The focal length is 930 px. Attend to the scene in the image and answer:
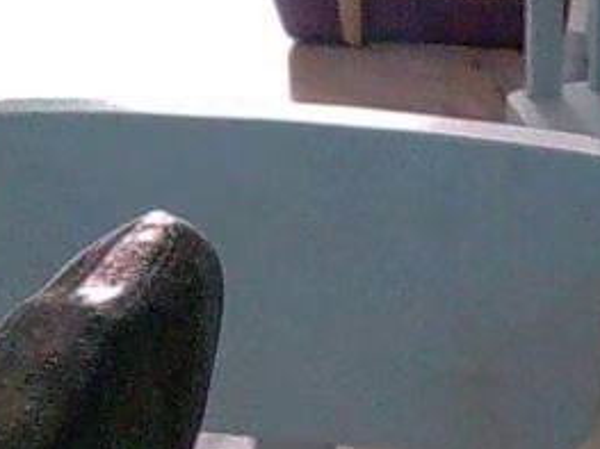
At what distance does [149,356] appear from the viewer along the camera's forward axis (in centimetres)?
8.4

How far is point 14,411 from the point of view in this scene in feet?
0.23

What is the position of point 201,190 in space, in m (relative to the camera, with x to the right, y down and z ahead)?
(-0.047, -0.017, 0.479)

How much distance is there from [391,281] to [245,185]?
87mm

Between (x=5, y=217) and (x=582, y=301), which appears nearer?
(x=582, y=301)

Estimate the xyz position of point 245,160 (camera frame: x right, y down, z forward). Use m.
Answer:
(-0.025, -0.031, 0.467)

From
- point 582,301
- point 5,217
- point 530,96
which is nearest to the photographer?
point 582,301

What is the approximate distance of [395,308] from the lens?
1.556 feet

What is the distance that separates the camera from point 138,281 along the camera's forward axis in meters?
0.09

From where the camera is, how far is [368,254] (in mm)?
467

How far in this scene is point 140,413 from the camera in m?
0.08

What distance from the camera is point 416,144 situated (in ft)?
1.44

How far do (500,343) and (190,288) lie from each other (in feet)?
1.28

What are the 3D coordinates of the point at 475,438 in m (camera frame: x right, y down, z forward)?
(0.094, 0.115, 0.495)

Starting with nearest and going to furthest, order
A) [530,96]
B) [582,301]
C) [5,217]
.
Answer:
1. [582,301]
2. [5,217]
3. [530,96]

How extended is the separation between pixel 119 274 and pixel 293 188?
37.9 centimetres

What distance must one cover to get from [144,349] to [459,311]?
394 millimetres

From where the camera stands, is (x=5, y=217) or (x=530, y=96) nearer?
(x=5, y=217)

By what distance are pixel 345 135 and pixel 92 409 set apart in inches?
14.99

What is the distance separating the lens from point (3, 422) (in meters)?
0.07

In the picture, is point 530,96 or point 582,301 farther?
point 530,96

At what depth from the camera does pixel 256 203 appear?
1.554 ft

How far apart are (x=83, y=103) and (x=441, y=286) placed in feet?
0.66
